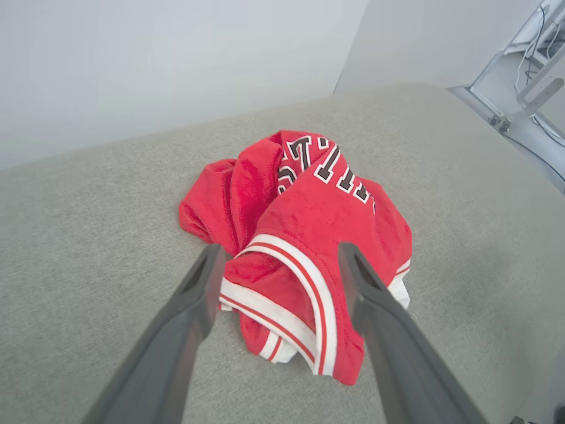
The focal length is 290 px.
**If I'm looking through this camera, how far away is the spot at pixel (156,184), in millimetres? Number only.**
335

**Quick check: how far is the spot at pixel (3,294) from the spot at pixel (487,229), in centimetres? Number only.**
56.6

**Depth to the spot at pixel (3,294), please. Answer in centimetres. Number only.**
24.1

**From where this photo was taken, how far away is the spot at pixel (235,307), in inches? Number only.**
9.4

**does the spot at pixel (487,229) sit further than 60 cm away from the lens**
No.

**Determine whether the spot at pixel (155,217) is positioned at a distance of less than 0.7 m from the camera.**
Yes.

